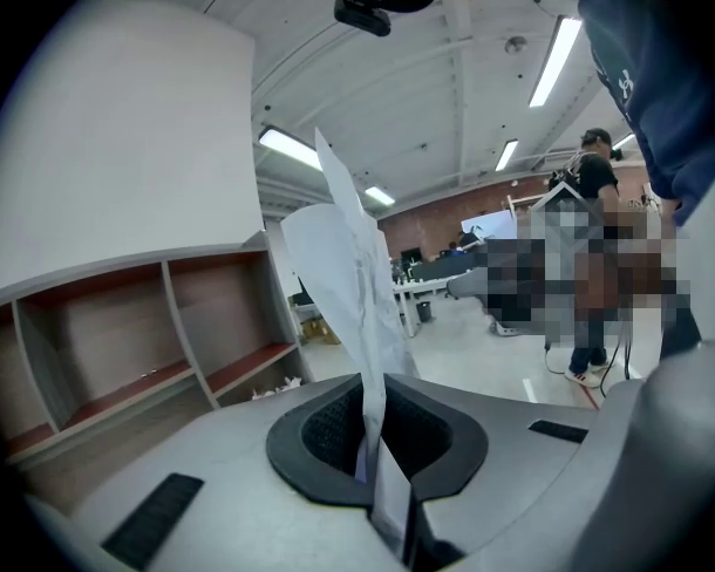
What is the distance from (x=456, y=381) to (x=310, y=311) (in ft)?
10.580

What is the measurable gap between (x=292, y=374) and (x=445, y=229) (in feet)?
16.331

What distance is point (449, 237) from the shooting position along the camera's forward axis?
4.337m

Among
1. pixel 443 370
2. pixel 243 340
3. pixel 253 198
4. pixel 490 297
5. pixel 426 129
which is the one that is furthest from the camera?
pixel 426 129

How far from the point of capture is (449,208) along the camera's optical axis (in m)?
4.213

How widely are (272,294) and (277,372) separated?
0.858 feet

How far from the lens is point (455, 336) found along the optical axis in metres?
2.055

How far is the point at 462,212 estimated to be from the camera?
4084 mm

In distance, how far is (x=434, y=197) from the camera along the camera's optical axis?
433.6cm

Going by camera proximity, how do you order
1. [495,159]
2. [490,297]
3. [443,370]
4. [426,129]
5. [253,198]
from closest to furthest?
[490,297]
[253,198]
[443,370]
[426,129]
[495,159]

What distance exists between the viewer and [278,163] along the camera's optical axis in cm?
212.7

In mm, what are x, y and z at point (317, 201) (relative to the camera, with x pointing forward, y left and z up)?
(3478, 861, 1786)

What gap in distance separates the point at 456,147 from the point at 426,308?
3085 millimetres

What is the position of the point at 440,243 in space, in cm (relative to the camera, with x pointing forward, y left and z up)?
(447.7, -225.4, 117.8)

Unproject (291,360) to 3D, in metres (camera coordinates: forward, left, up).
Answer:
(0.504, 0.204, -0.227)

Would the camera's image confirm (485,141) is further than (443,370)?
Yes

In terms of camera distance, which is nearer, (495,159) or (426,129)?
(426,129)

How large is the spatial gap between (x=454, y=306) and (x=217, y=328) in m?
3.504

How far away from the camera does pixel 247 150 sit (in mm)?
539

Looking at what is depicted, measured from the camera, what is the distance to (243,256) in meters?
0.420

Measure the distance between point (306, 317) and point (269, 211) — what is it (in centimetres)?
235.6

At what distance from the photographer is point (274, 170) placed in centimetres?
225.0

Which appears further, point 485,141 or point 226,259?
point 485,141
